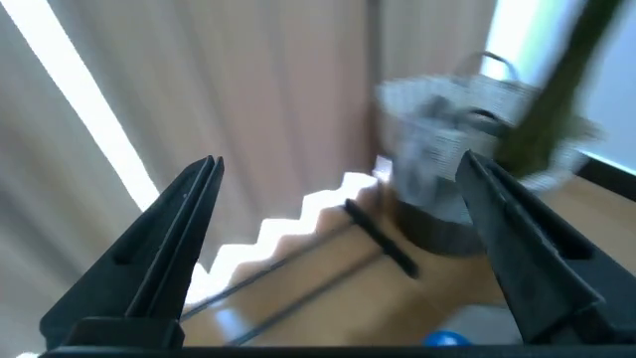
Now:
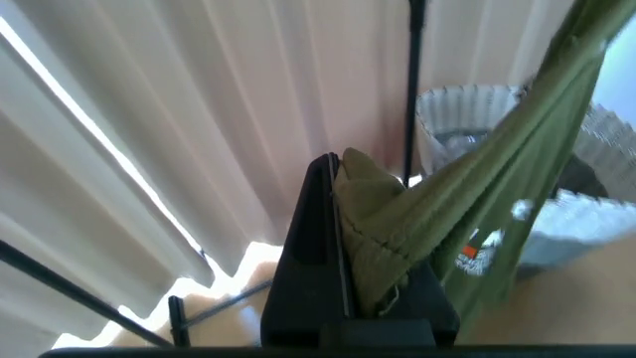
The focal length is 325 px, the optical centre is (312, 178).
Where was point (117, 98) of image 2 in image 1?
[111, 65]
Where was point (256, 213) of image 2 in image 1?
[235, 203]
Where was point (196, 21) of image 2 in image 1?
[188, 0]
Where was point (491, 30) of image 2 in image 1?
[432, 37]
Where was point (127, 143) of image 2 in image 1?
[116, 111]
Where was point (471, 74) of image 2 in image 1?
[420, 76]
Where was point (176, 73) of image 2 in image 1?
[168, 44]
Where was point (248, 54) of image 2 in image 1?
[232, 36]
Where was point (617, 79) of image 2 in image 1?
[534, 83]
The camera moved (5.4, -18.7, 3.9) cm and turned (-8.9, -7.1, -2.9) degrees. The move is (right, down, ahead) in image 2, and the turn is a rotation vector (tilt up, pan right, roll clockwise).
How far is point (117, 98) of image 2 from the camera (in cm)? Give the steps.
In image 1: (111, 65)
Lens distortion: small
Without the rotation = (111, 65) rotated by (8.9, 7.1, 2.9) degrees = (159, 5)
Disparity in y = 5 - 98 = -93 px
Pixels from centre = 5 - 178 = -173 px
Depth = (focal length * move down - pixels from centre * move ahead) / disparity = (325 * (-18.7) - (-173) * 3.9) / (-93) = (-6077.5 - (-674.7)) / (-93) = -5402.8 / (-93) = 58.1 cm
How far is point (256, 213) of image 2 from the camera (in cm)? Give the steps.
In image 1: (235, 203)
Lens distortion: small
Without the rotation = (235, 203) rotated by (8.9, 7.1, 2.9) degrees = (277, 150)
Disparity in y = 150 - 213 = -63 px
Pixels from centre = 150 - 178 = -28 px
Depth = (focal length * move down - pixels from centre * move ahead) / disparity = (325 * (-18.7) - (-28) * 3.9) / (-63) = (-6077.5 - (-109.2)) / (-63) = -5968.3 / (-63) = 94.7 cm
